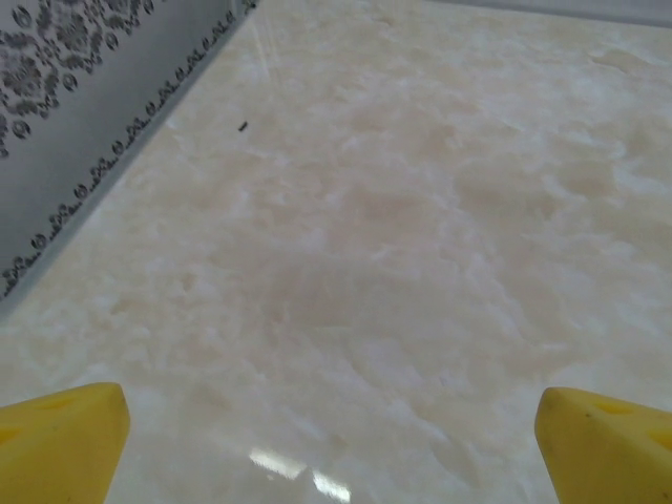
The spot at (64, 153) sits 355 millimetres from the camera.
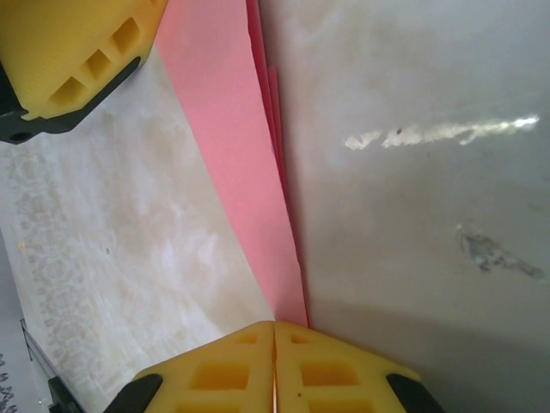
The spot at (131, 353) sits 188 millimetres from the camera.
